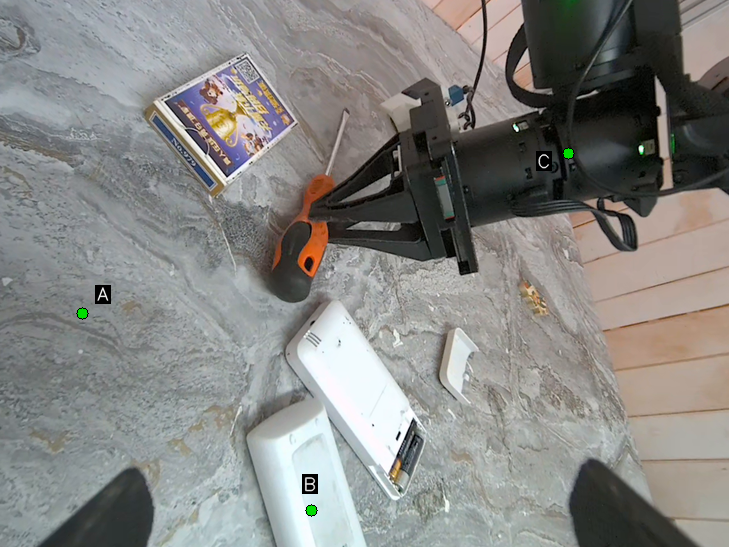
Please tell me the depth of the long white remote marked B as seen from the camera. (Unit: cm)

23.7 centimeters

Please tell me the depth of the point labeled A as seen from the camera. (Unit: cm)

20.4 centimeters

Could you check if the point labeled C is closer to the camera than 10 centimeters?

no

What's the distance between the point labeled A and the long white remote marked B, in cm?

14.9 centimeters

